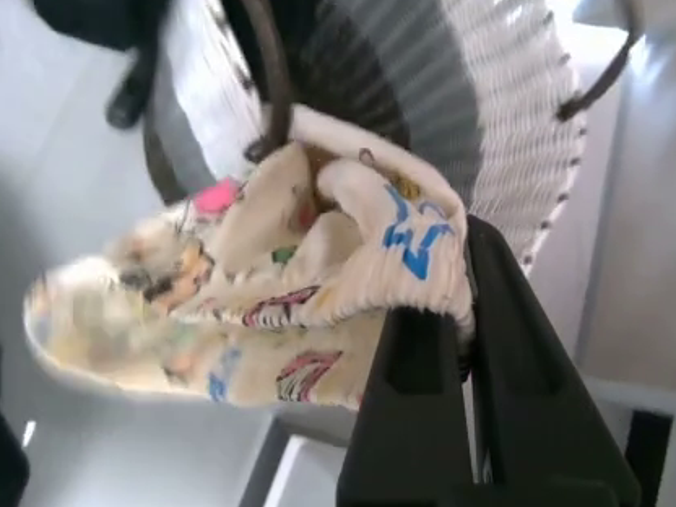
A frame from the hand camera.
Who's closer to the camera, pixel (675, 135) or pixel (553, 134)?
Options: pixel (553, 134) | pixel (675, 135)
Answer: pixel (553, 134)
Seen from the camera, which is farther off, pixel (8, 121) or pixel (481, 31)?
Options: pixel (8, 121) | pixel (481, 31)
Answer: pixel (8, 121)
Measured from the camera, is pixel (28, 221) farther than pixel (564, 91)?
Options: No | Yes
Answer: Yes
Give me the range from the camera to pixel (566, 278).
Options: 8118 millimetres | 1032 millimetres | 4082 millimetres | 2052 millimetres
Answer: 1032 millimetres
